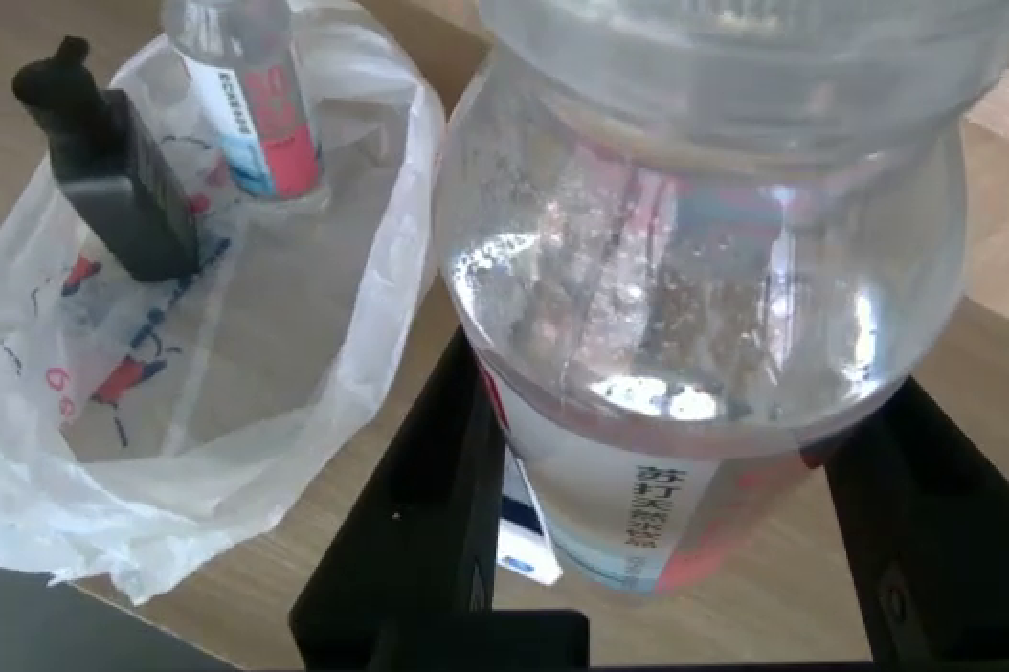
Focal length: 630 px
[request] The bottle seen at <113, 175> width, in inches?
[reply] 2.1
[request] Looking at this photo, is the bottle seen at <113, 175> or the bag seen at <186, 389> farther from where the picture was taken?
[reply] bag
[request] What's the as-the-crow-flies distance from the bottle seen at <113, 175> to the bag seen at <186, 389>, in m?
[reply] 0.126
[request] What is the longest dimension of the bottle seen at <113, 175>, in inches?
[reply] 5.2
